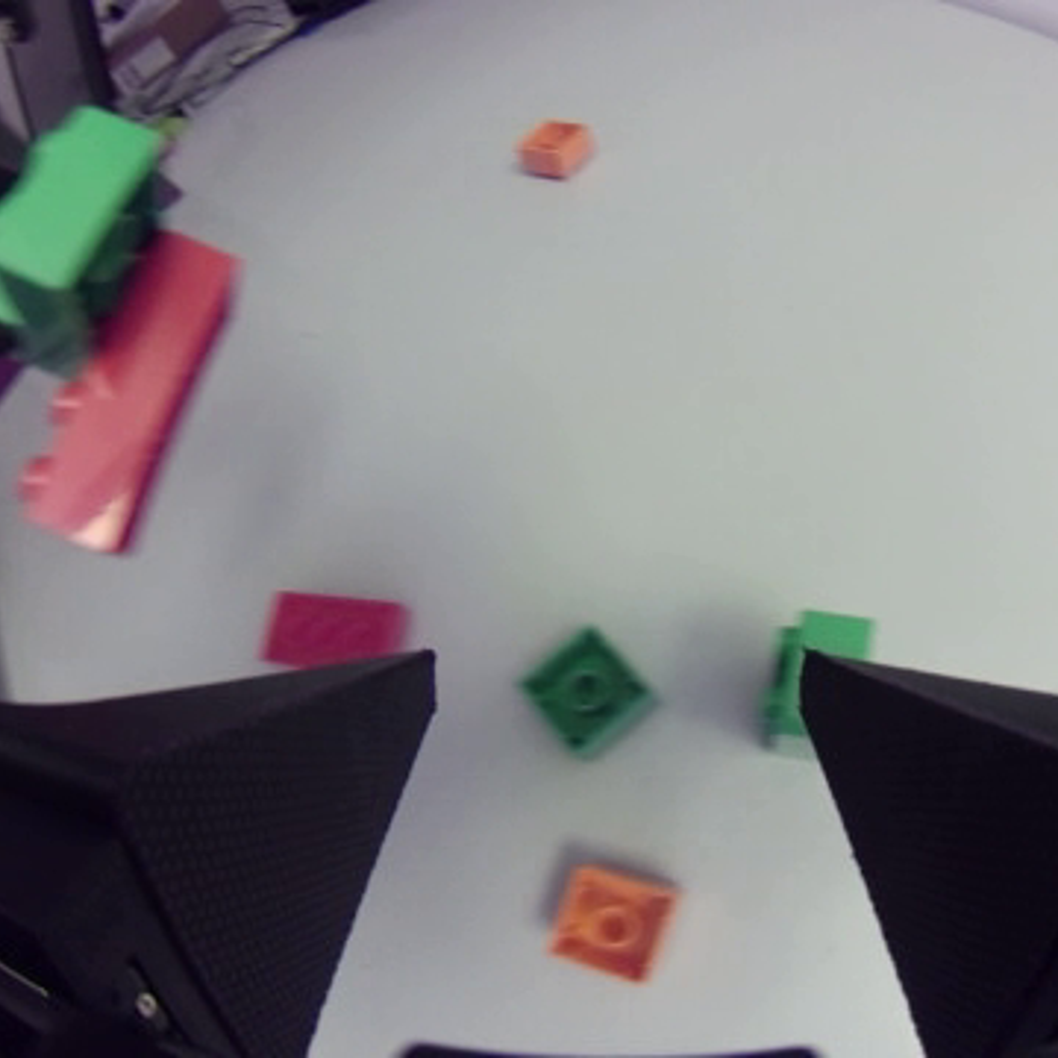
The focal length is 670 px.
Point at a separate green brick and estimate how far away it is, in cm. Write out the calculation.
Location: (583, 689)
Edge pixels: (552, 725), (624, 661)
Size in the image = sqrt((624 - 552)**2 + (725 - 661)**2) = 96 px
Real size ~ 3.2 cm
Depth = focal length * real size / size in the image = 670 * 3.2 / 96 = 22.3 cm
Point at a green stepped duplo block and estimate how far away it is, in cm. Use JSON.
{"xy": [833, 633], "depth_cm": 15.9}
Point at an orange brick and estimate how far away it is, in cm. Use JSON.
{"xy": [615, 909], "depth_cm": 16.9}
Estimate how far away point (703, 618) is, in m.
0.23
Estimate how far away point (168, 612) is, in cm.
27.8
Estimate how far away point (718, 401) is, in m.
0.27
